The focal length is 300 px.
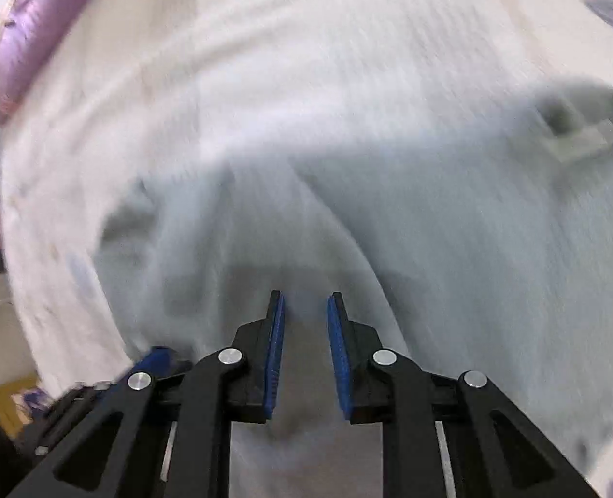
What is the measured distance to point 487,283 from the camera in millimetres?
132

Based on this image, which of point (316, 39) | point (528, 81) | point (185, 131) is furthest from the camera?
point (185, 131)

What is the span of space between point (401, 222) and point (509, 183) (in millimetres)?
62

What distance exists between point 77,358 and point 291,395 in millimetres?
501

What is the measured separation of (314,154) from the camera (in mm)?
162

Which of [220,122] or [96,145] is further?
[96,145]

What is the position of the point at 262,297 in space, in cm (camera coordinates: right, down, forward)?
(-2.5, 2.8, 16.6)

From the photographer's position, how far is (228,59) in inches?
7.44

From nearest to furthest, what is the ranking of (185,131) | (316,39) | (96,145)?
(316,39) < (185,131) < (96,145)

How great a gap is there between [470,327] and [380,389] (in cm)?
9.7

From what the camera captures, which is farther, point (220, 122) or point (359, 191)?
point (220, 122)

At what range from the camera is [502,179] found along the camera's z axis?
124 mm

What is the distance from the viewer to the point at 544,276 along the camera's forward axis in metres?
0.122

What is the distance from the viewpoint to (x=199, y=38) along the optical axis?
0.201 metres

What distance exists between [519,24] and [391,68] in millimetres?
99

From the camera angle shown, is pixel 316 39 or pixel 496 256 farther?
pixel 316 39

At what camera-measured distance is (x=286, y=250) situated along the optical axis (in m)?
0.165

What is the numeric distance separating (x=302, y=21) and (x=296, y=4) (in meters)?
0.019

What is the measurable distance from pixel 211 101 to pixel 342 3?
0.122 m

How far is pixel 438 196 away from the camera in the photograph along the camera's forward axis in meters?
0.139

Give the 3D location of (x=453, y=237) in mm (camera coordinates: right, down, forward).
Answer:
(75, -5, 138)

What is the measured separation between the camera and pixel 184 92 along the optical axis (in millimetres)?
210

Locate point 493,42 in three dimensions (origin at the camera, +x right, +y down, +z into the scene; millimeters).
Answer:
(114, -121, 120)
